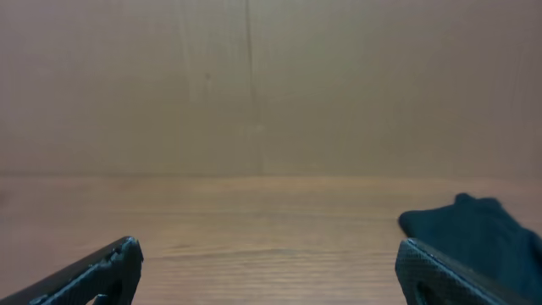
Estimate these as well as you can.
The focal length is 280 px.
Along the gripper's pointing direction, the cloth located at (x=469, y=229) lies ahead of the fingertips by 25 centimeters.
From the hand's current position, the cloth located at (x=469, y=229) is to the right.
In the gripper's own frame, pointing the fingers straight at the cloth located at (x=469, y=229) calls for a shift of 30 centimeters to the right and 20 centimeters down.
